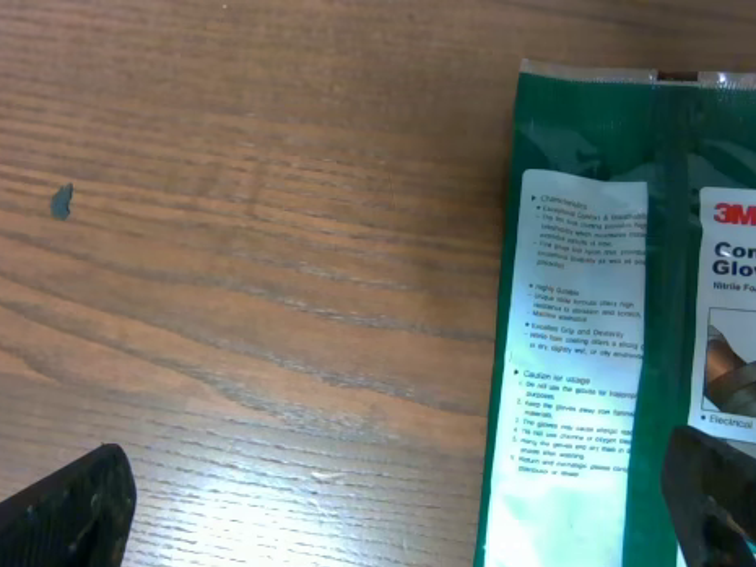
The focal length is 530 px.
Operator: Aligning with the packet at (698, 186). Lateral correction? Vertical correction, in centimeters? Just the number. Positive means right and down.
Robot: (+12.1, -2.4)
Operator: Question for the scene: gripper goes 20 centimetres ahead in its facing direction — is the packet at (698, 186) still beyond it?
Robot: no
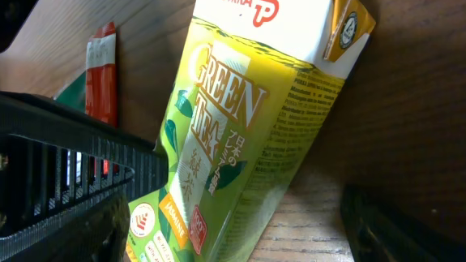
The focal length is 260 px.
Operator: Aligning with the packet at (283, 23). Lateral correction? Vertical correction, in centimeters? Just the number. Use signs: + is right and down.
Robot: (+1.5, -6.4)
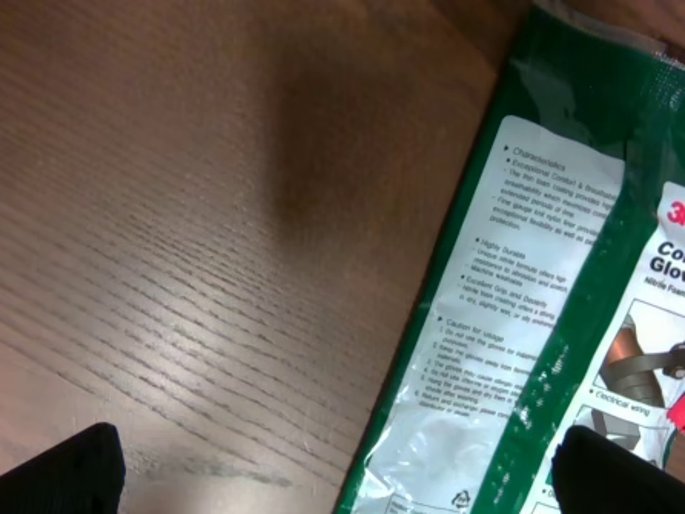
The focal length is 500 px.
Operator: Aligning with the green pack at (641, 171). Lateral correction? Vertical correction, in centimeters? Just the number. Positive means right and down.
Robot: (+11.7, -2.5)
